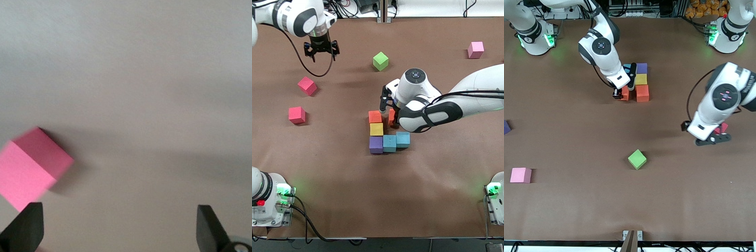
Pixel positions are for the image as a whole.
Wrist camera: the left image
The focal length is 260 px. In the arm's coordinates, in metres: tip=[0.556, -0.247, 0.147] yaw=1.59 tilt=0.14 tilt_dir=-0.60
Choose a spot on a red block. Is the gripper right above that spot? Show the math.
Red block: pixel (28, 167)
Spot straight below the gripper: (138, 145)
Gap right in the picture ≈ -0.111 m
Gap up in the picture ≈ -0.007 m
Picture right, in the arm's axes = (cos(yaw), sin(yaw)) = (cos(1.59), sin(1.59)) = (-0.019, 1.000)
Picture up, in the arm's axes = (-sin(yaw), cos(yaw)) = (-1.000, -0.019)
Move = gap right · picture right + gap up · picture up = -0.111 · (-0.019, 1.000) + (-0.007) · (-1.000, -0.019) = (0.009, -0.111) m
New position = tip + move = (0.556, -0.247) + (0.009, -0.111) = (0.565, -0.358) m
Length of the move = √(0.009² + (-0.111)²) = 0.111 m
Lined up (within 0.02 m)? 0.111 ≥ 0.02, so no
